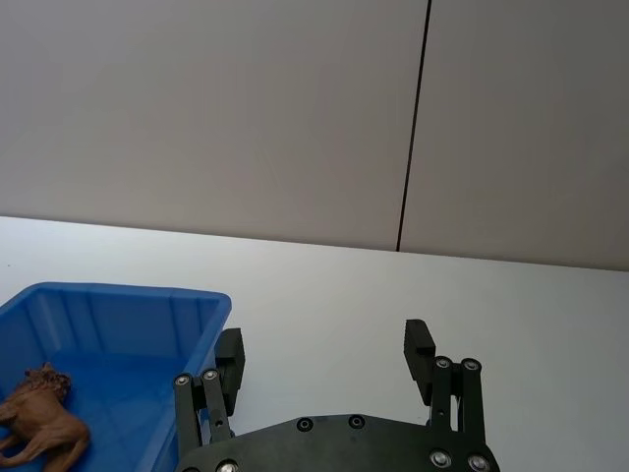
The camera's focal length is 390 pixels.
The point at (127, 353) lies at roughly 35.1 cm from the camera.
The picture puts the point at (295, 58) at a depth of 47.2 cm.
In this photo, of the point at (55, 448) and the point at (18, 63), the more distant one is the point at (18, 63).
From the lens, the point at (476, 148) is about 48.4 cm away.
